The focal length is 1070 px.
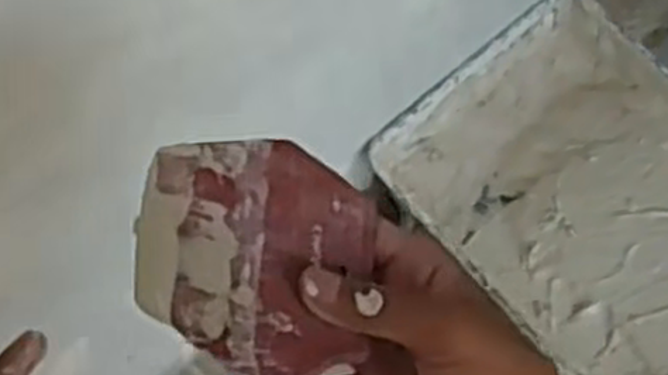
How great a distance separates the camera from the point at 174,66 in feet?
2.079

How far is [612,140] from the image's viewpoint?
1011mm

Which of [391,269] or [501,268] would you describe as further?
[501,268]

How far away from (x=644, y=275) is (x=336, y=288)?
61.5 centimetres

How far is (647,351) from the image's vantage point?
36.51 inches

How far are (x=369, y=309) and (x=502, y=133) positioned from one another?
0.677 meters

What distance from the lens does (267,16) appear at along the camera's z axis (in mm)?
668

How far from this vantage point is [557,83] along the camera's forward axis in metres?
1.066

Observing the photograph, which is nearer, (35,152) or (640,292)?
(35,152)

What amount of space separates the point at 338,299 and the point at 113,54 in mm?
245

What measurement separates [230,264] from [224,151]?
4.7 centimetres

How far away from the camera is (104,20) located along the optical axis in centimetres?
55.9

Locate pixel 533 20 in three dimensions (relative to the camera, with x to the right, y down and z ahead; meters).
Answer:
(0.193, -0.161, 1.020)

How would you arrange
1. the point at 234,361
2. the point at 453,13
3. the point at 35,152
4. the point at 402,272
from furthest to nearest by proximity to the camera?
the point at 453,13 → the point at 35,152 → the point at 402,272 → the point at 234,361

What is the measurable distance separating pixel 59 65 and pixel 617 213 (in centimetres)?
57.9

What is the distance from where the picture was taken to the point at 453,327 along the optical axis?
40.3 centimetres

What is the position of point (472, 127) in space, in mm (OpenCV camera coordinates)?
(139, -60, 1059)

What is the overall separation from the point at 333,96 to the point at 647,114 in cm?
35.8

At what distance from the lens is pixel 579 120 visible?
103.3cm

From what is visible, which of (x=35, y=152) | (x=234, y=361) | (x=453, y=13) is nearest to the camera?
(x=234, y=361)

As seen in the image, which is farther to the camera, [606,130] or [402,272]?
[606,130]

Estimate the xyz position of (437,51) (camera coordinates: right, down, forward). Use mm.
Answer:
(91, -120, 934)

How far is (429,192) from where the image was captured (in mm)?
1011
